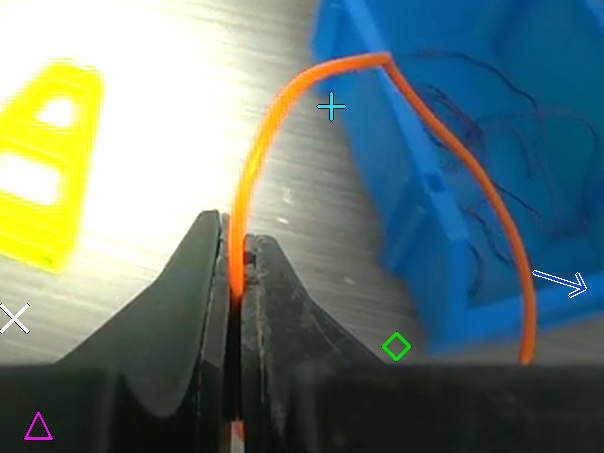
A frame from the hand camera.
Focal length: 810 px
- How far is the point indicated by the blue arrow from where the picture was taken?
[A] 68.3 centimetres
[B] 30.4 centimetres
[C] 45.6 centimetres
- [C]
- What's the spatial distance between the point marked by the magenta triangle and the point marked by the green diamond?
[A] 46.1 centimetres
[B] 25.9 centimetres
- [A]
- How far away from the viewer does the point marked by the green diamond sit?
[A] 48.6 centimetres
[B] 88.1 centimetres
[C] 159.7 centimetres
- [A]
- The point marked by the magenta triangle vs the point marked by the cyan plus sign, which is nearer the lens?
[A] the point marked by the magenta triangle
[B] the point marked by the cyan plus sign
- [A]
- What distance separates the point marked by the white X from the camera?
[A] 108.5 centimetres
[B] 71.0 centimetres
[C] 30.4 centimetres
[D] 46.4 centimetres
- [D]
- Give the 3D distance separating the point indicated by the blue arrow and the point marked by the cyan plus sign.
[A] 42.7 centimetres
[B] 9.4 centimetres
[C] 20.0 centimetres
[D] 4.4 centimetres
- [C]
